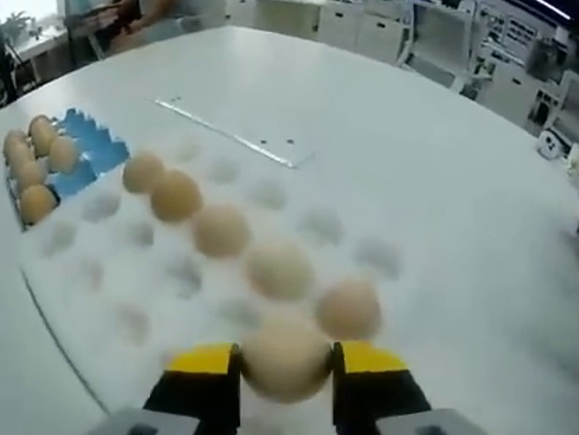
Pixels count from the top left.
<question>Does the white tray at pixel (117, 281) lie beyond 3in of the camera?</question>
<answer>Yes.</answer>
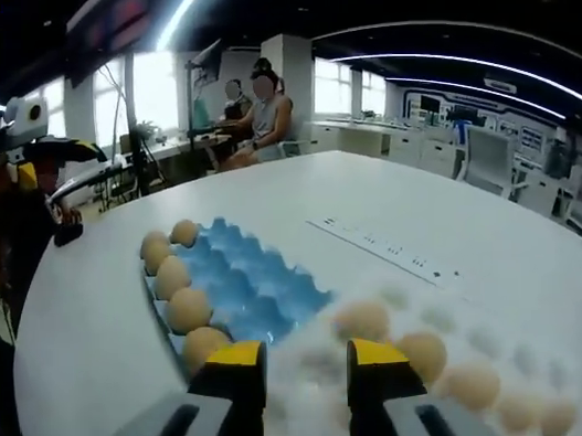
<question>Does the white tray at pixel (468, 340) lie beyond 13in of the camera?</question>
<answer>No.</answer>
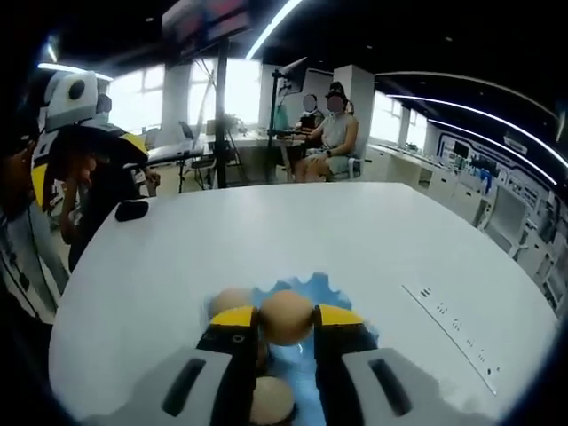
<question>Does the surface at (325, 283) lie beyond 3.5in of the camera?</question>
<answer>Yes.</answer>
